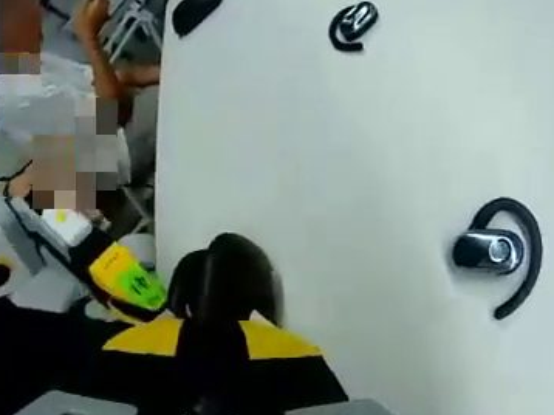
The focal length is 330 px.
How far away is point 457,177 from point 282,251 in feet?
0.347

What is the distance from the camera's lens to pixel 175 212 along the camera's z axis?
0.899ft

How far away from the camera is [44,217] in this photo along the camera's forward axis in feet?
0.573

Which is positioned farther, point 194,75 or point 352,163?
point 194,75

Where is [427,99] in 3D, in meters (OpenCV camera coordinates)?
(0.086, -0.056, 0.162)

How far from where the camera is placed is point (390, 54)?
18.6cm

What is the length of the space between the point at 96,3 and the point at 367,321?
2.944 ft

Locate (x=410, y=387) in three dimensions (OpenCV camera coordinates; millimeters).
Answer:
(62, 80, 121)

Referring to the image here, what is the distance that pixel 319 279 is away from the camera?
0.560 feet

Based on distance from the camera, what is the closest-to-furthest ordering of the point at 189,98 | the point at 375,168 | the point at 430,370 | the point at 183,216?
the point at 430,370, the point at 375,168, the point at 183,216, the point at 189,98

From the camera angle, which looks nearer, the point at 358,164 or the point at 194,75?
the point at 358,164

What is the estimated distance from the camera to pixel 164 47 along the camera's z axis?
468 millimetres

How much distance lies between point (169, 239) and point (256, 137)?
4.46 inches

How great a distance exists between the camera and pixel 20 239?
188 mm

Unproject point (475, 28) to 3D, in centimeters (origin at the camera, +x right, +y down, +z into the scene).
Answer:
(12.6, -9.9, 14.8)

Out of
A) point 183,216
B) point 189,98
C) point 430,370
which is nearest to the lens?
point 430,370

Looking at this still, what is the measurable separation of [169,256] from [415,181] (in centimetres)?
19.6

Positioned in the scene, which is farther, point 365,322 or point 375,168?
point 375,168

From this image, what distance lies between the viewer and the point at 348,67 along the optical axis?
205 millimetres

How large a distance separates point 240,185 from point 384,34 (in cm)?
14.9

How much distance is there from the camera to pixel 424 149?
15.6cm

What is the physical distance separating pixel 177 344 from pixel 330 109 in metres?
0.169

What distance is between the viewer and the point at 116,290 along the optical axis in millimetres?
171
